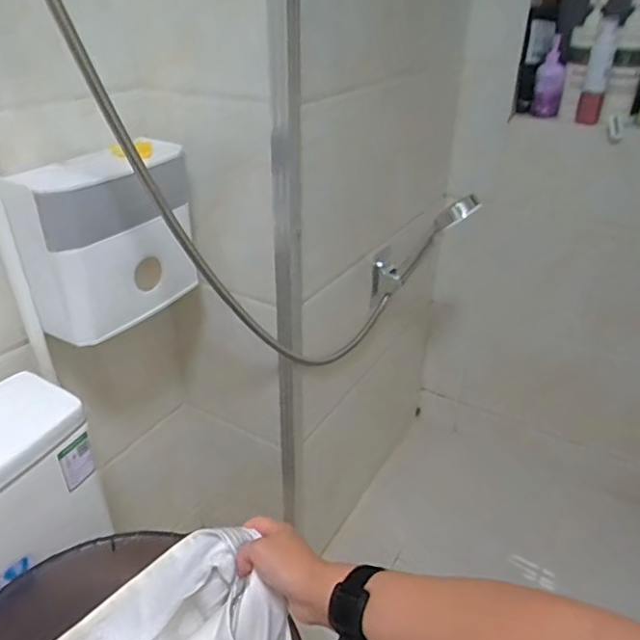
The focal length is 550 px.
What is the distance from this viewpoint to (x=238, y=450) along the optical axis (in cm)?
111.6

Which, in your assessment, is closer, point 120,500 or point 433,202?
point 120,500

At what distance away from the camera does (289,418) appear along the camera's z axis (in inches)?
38.97

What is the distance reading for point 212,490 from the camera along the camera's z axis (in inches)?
44.91

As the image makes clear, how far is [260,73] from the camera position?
0.70 m

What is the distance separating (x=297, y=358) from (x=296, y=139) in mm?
346

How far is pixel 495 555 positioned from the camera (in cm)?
177.1

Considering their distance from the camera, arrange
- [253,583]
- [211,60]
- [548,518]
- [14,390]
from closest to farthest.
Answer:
[253,583] → [14,390] → [211,60] → [548,518]

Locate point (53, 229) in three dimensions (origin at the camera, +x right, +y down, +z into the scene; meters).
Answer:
(-0.308, -0.104, 0.629)

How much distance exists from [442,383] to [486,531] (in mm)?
537

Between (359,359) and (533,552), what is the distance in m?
0.81

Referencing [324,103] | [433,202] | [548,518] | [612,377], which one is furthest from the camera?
[548,518]

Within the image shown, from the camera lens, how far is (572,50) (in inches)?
49.45

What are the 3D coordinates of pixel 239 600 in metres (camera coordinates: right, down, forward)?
(-0.079, 0.274, 0.536)

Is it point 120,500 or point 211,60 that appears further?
point 120,500

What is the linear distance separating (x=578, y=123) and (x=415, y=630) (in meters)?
1.24

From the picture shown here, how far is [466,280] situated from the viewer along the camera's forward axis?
1.38m

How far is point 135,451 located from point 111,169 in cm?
61.7

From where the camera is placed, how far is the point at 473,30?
49.72 inches

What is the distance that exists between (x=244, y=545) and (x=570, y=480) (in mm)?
1289

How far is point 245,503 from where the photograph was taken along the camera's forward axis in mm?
1144

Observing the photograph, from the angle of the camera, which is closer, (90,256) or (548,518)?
(90,256)

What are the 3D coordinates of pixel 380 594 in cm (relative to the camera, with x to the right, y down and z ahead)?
(4.7, 21.4, 42.6)
